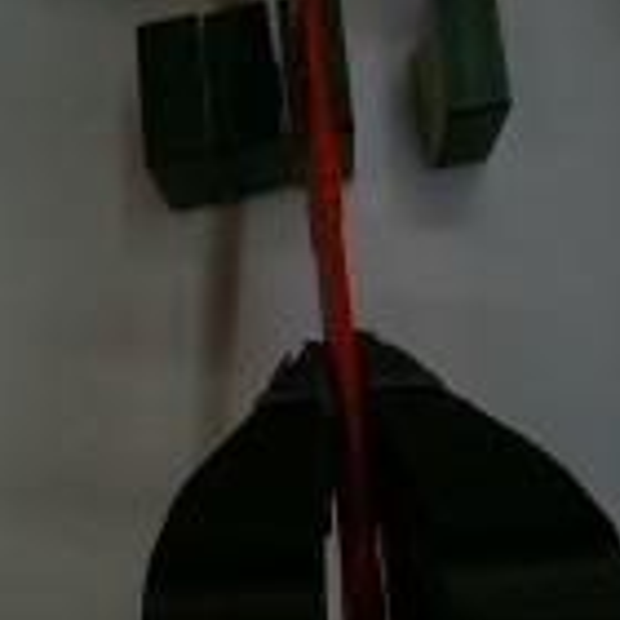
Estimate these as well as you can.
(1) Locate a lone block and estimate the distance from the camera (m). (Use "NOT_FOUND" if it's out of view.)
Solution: (467, 64), 0.211 metres
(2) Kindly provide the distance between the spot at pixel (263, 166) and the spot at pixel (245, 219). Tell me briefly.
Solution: It comes to 0.023 metres.
